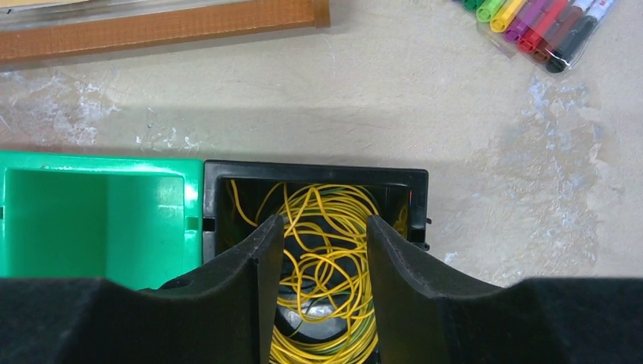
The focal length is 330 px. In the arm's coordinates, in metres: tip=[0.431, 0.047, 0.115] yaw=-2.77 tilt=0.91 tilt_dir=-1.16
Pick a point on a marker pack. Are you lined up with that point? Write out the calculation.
Marker pack: at (543, 29)
Spot straight below the gripper: (332, 210)
Gap right in the picture ≈ 0.149 m
Gap up in the picture ≈ 0.127 m
Picture right, in the arm's axes = (cos(yaw), sin(yaw)) = (cos(-2.77), sin(-2.77)) = (-0.932, -0.363)
Picture up, in the arm's axes = (-sin(yaw), cos(yaw)) = (0.363, -0.932)
Move = gap right * picture right + gap up * picture up = 0.149 * (-0.932, -0.363) + 0.127 * (0.363, -0.932) = (-0.093, -0.172) m
Target = tip + move = (0.431, 0.047) + (-0.093, -0.172) = (0.338, -0.125) m
Distance to move = sqrt((-0.093)^2 + (-0.172)^2) = 0.196 m
Lined up (within 0.02 m)? 0.196 >= 0.02, so no
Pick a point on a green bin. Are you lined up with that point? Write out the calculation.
Green bin: at (101, 214)
Spot straight below the gripper: (332, 210)
Gap right in the picture ≈ -0.177 m
Gap up in the picture ≈ -0.004 m
Picture right, in the arm's axes = (cos(yaw), sin(yaw)) = (cos(-2.77), sin(-2.77)) = (-0.932, -0.363)
Picture up, in the arm's axes = (-sin(yaw), cos(yaw)) = (0.363, -0.932)
Move = gap right * picture right + gap up * picture up = -0.177 * (-0.932, -0.363) + (-0.004) * (0.363, -0.932) = (0.164, 0.068) m
Target = tip + move = (0.431, 0.047) + (0.164, 0.068) = (0.595, 0.115) m
Distance to move = sqrt(0.164^2 + 0.068^2) = 0.178 m
Lined up (within 0.02 m)? 0.178 >= 0.02, so no
